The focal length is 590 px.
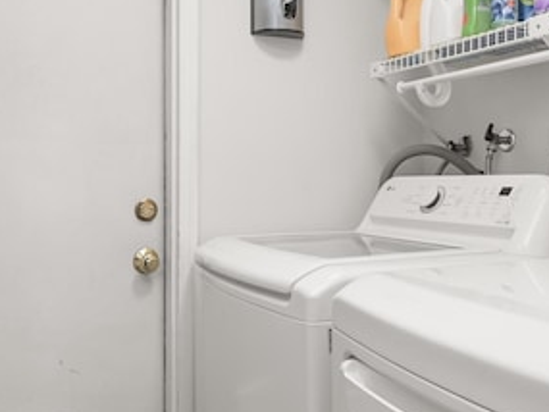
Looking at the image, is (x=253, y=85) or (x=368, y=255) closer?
(x=368, y=255)

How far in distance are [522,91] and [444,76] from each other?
1.14 ft

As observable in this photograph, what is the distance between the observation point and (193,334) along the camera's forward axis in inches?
75.1

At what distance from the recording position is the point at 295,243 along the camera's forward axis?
1.68 metres

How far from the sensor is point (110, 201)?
6.09 feet

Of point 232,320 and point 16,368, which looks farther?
point 16,368

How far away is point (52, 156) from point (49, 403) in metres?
0.73

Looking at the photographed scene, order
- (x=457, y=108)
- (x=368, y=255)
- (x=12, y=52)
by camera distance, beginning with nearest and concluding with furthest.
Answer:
(x=368, y=255) < (x=12, y=52) < (x=457, y=108)

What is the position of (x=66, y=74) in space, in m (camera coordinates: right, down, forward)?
(-0.64, -0.41, 1.78)

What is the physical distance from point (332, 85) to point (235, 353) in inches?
40.4

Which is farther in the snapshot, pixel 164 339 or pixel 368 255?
pixel 164 339

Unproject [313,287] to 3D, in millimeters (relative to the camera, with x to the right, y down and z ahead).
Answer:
(72, 151, 1137)

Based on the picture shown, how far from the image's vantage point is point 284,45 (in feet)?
6.51

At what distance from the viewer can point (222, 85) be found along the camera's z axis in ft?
6.22

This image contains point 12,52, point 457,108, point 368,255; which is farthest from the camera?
point 457,108

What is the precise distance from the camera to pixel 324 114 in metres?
2.06

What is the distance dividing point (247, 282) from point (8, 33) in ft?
3.43

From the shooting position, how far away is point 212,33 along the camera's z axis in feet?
6.15

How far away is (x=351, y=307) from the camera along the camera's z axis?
102 cm

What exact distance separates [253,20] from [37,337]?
3.91ft

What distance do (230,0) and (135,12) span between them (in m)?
0.31

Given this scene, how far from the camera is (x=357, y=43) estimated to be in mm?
2104

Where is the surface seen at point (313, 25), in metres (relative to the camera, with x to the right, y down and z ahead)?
(0.13, -0.63, 2.02)
